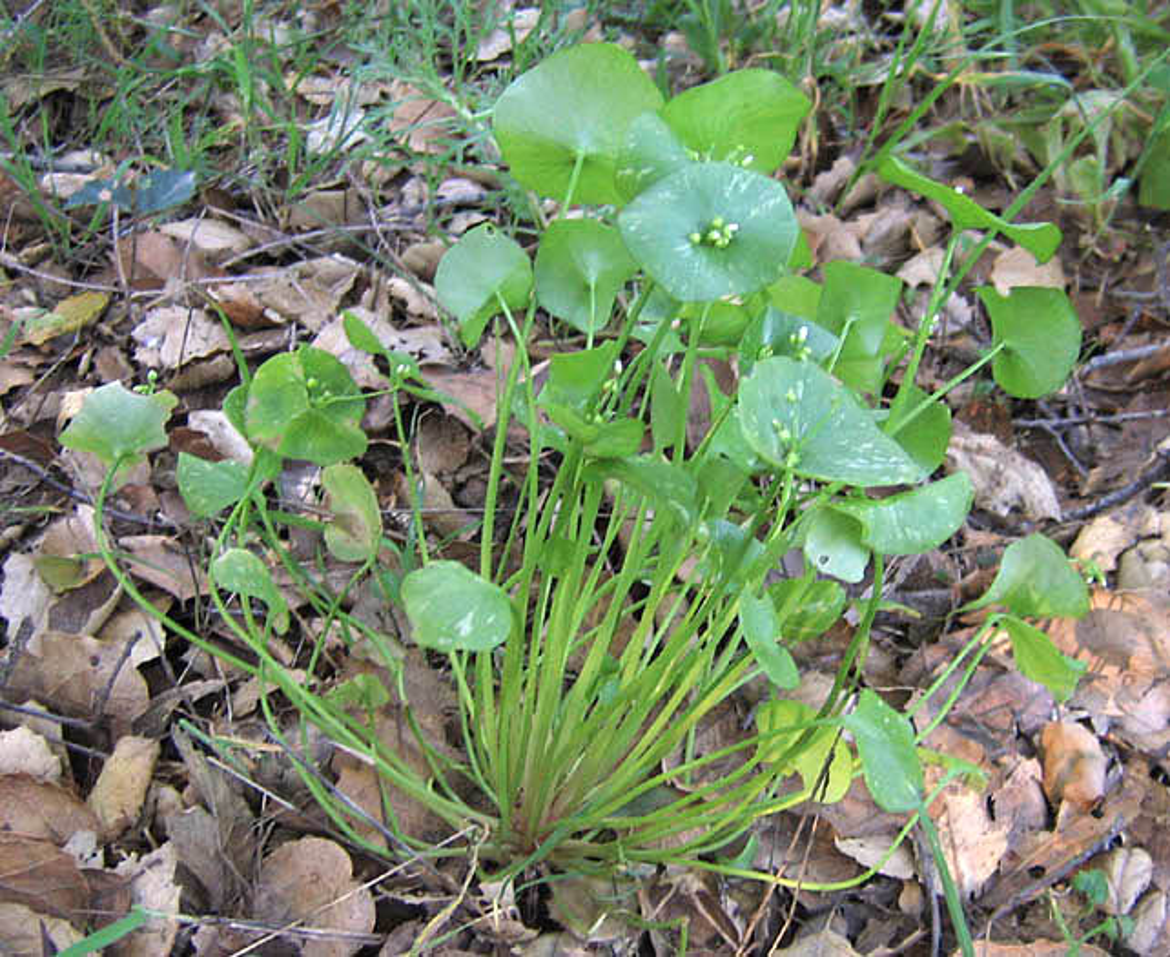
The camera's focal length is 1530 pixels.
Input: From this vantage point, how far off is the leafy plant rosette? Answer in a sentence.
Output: The camera is separated from the leafy plant rosette by 49.3 cm.
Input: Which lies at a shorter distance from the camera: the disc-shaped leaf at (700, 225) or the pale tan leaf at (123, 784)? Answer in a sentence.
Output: In this photo, of the disc-shaped leaf at (700, 225) and the pale tan leaf at (123, 784), the one closer to the camera is the disc-shaped leaf.
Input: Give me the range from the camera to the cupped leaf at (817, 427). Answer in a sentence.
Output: The cupped leaf at (817, 427) sits 40.4 cm from the camera.
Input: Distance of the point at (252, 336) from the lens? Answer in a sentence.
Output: The photo places the point at (252, 336) at a depth of 66.4 cm.
